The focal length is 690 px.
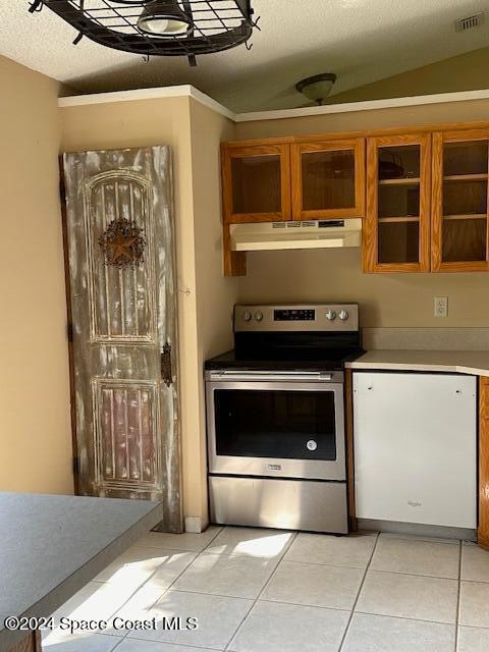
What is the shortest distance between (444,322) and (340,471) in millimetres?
1081

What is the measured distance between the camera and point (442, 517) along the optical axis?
132 inches

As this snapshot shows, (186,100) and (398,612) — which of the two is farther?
(186,100)

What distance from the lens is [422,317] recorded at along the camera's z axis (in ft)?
12.8

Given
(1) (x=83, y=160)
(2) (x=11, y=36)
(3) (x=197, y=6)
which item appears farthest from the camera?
(1) (x=83, y=160)

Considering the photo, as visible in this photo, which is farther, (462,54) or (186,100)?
(462,54)

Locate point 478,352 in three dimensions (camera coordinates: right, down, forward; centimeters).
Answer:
(126, 15, 370)

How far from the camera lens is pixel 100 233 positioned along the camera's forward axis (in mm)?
3514

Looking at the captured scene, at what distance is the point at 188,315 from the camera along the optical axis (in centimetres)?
348

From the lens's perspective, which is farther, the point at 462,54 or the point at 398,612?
the point at 462,54

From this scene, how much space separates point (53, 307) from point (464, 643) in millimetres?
2395

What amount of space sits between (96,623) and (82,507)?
1402 mm

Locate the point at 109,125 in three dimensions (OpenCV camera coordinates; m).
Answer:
(-0.70, -1.03, 3.54)

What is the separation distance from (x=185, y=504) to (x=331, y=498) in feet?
2.46

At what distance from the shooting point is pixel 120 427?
11.8 ft

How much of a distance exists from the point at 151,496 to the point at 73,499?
210 cm

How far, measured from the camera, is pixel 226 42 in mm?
1503

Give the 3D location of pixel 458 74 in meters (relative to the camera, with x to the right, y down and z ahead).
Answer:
(1.30, -1.52, 4.15)

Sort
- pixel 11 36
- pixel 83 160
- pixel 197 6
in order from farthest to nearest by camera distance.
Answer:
pixel 83 160
pixel 11 36
pixel 197 6

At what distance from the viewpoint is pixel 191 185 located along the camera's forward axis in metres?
3.41

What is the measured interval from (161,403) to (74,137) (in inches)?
57.5

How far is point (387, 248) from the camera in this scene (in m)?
3.66

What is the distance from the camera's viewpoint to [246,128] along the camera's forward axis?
4.06 meters
